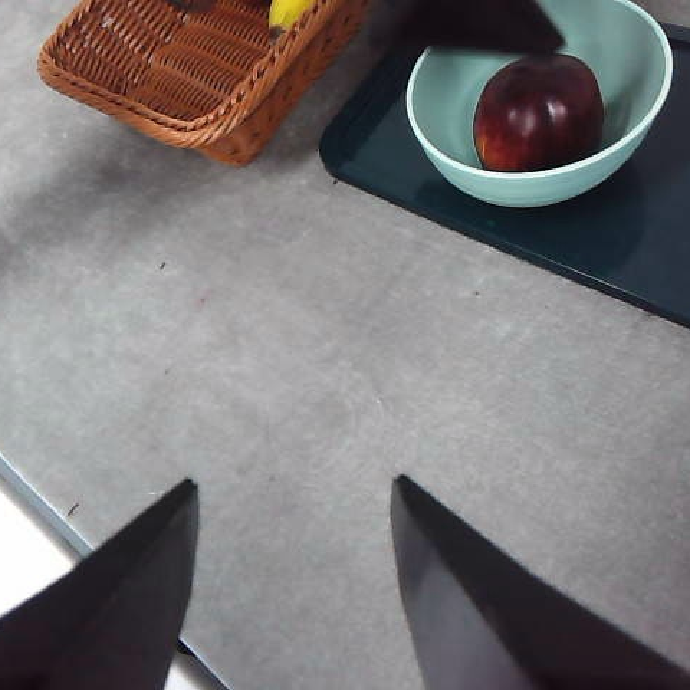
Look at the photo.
1. Which way should the end effector shift to line up with the basket @ (201,79), left or right?
left
2. Does the TCP fall short of the teal bowl @ (611,35) after 0.11 m along its heading? True or false?
True
3. Suppose you drive the end effector forward by 0.7 m. Would you still come up short of the basket @ (201,79)? True or false?
False
4. In the tool frame, where vertically is the teal bowl @ (611,35) compared with the gripper's line of pointing? I need it in m. Just the number. Count down as positive.
-0.098
5. Distance from the end of the fingers to the dark tray @ (649,237), please. I need it in m. Just the number.
0.274
6. in gripper frame, up/down to the basket @ (201,79)? I need it in m. Just the number. Count down as positive.
-0.080
7. Am I to the right of the teal bowl @ (611,35), meaning I should slide left? True or false?
False
